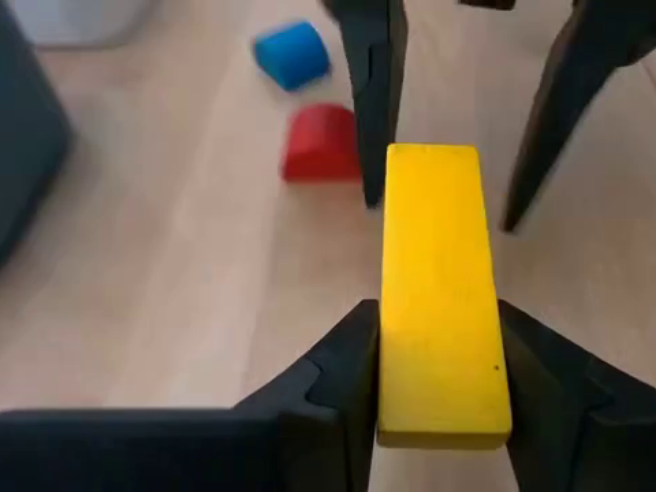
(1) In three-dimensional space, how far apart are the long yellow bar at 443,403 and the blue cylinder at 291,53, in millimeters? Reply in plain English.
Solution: Going straight from the long yellow bar at 443,403 to the blue cylinder at 291,53 covers 212 millimeters.
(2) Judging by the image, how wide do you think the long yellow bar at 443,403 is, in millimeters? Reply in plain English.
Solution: The width across the long yellow bar at 443,403 works out to 24 millimeters.
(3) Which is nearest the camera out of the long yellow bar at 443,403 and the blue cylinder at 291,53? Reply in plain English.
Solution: Looking at the long yellow bar at 443,403 and the blue cylinder at 291,53, what sits nearer the lens is the long yellow bar.
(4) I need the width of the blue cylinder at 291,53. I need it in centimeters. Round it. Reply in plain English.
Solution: The blue cylinder at 291,53 measures 4 centimeters across.
